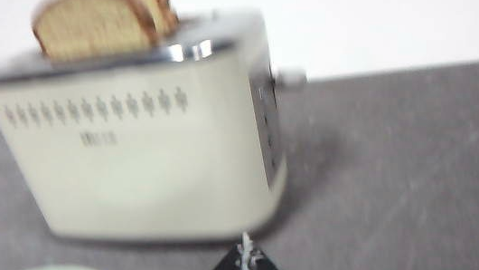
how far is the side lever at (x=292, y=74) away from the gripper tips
10.8in
